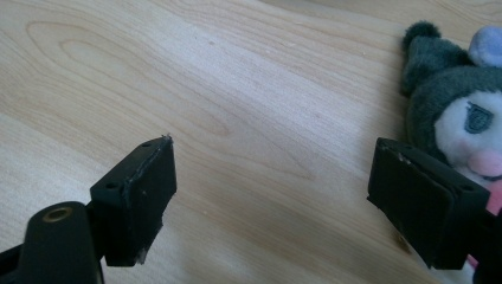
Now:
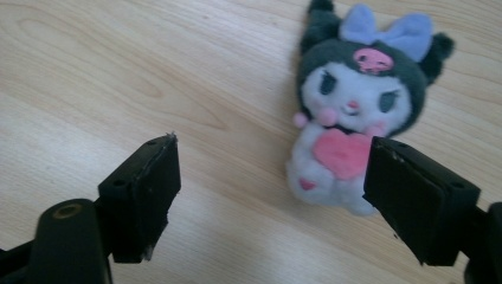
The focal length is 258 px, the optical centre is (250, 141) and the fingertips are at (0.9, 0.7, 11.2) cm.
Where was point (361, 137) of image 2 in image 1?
out of view
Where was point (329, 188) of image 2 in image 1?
out of view
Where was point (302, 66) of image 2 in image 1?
[431, 98]
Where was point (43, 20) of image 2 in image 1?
[89, 41]
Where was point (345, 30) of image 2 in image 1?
[484, 53]
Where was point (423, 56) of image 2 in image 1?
out of view
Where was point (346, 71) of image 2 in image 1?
out of view
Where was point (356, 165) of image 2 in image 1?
out of view
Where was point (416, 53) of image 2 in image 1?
out of view
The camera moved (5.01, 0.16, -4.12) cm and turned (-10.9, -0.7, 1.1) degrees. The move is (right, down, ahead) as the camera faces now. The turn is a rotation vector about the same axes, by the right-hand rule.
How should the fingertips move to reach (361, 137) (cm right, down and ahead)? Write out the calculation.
Match in image 1: out of view, so can't triangulate
Estimated depth ≈ 13.2 cm
Right of the camera = (x - centre x) * depth / focal length = (361 - 250) * 13.2 / 258 = 5.7 cm
Down from the camera = (y - centre y) * depth / focal length = (137 - 141) * 13.2 / 258 = -0.2 cm
From the fingertips = (right, down, depth) - fingertips = (5.7, -0.2, 13.2) - (0.9, 0.7, 11.2) = (4.8, -0.9, 2.0) cm
If I closed now, would that point be between the fingertips? no
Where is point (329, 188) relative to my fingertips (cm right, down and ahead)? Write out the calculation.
Match in image 1: out of view, so can't triangulate
Estimated depth ≈ 13.0 cm
Right of the camera = (x - centre x) * depth / focal length = (329 - 250) * 13.0 / 258 = 4.0 cm
Down from the camera = (y - centre y) * depth / focal length = (188 - 141) * 13.0 / 258 = 2.4 cm
From the fingertips = (right, down, depth) - fingertips = (4.0, 2.4, 13.0) - (0.9, 0.7, 11.2) = (3.1, 1.7, 1.8) cm
If I closed now, would that point be between the fingertips? no
